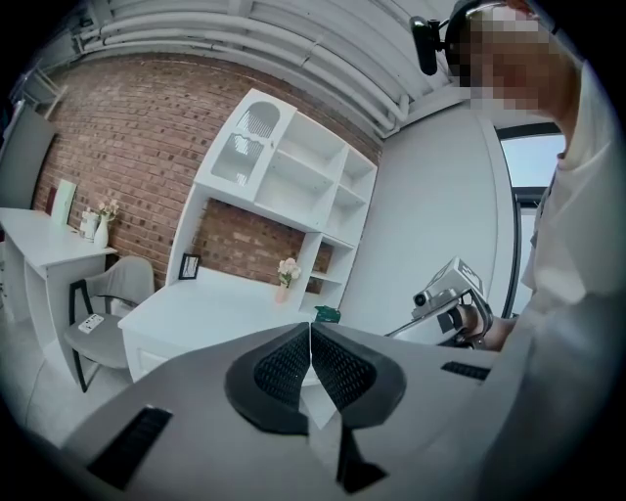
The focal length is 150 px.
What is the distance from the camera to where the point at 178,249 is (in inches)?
22.46

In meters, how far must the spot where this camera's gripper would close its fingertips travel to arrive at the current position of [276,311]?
0.758

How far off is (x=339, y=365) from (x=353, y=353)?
1.6 centimetres

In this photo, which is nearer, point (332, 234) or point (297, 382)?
point (297, 382)

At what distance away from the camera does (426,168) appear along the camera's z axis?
0.944 m

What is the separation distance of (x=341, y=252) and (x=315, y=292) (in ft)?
1.316

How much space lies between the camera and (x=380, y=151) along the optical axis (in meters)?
1.407

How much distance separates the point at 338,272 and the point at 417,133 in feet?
5.217

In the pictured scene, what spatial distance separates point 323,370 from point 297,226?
0.857 meters

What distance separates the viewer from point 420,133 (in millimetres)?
1026

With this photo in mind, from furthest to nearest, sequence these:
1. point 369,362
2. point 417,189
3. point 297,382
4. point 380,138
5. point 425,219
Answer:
point 380,138 → point 417,189 → point 425,219 → point 297,382 → point 369,362

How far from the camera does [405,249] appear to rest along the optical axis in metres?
0.987

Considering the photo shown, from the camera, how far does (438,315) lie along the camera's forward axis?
10.3 cm

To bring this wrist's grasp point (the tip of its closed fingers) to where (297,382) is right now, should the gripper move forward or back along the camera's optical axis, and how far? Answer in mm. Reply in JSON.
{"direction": "back", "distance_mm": 28}

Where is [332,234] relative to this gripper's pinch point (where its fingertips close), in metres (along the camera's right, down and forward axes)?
(0.115, -0.151, 0.753)

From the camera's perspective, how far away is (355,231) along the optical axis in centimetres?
99.2

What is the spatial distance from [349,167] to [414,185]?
1.848 ft

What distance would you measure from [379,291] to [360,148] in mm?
1375

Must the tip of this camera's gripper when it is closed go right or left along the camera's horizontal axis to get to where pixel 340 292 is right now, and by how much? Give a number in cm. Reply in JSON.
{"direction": "right", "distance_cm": 18.9}

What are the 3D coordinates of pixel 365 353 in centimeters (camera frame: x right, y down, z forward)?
(2.7, 5.1, 6.3)

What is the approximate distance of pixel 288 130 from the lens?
839 mm

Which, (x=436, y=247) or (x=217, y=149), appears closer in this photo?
(x=217, y=149)

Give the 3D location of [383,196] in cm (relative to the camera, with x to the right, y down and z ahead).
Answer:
(68.5, -51.7, 126.6)

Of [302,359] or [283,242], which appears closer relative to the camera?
[302,359]

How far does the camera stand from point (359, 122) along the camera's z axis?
1261 mm

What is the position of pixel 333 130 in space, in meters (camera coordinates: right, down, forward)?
(0.201, -1.113, 1.138)

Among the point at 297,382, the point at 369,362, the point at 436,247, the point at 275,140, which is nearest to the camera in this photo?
the point at 369,362
